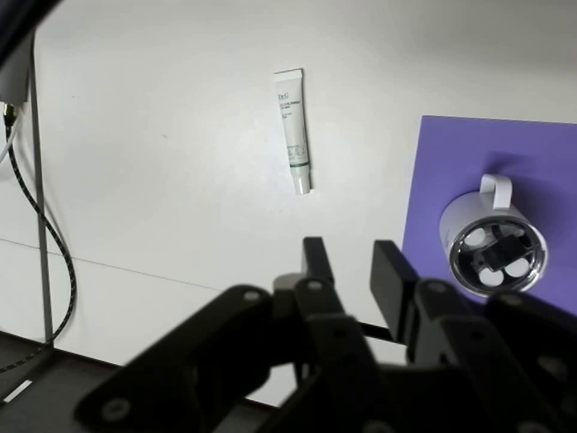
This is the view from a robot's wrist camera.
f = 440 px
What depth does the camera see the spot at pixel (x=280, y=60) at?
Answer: Looks like 0.507 m.
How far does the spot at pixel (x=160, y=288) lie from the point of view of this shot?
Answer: Its depth is about 0.637 m.
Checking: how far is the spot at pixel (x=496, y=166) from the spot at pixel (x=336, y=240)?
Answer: That's roughly 0.200 m.
